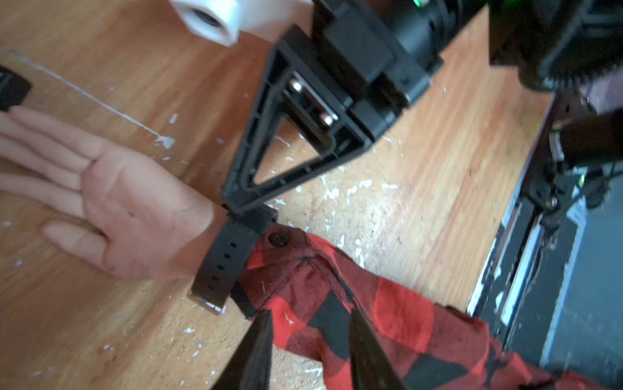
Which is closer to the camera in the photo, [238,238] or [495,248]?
[238,238]

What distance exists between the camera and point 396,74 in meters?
0.100

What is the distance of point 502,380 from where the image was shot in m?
0.250

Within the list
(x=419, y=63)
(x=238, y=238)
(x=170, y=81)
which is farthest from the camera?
(x=170, y=81)

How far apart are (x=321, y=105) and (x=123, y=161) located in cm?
13.8

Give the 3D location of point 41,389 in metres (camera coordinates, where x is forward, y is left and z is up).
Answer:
(0.165, 0.190, -0.127)

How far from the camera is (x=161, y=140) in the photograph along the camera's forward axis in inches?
7.93

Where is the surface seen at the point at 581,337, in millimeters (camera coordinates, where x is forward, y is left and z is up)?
(312, -353, -175)

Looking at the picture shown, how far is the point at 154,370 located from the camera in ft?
0.603

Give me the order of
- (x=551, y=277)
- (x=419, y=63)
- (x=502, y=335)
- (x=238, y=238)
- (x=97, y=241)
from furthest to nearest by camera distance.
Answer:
(x=551, y=277), (x=502, y=335), (x=97, y=241), (x=238, y=238), (x=419, y=63)

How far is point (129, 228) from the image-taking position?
0.156m

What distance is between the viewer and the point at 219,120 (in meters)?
0.217

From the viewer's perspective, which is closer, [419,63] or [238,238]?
[419,63]

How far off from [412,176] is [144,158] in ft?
0.844

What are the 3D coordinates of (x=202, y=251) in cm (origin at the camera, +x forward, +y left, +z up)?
(14.9, 7.0, -3.4)

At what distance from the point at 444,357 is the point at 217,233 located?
16.9cm

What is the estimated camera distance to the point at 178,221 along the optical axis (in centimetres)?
14.9

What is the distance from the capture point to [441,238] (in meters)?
0.270

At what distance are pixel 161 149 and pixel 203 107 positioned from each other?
5.1cm

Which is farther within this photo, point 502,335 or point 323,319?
point 502,335

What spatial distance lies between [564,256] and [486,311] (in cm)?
15.4

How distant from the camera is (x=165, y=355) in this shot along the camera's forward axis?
0.187 metres

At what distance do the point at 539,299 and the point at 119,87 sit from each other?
0.513 m
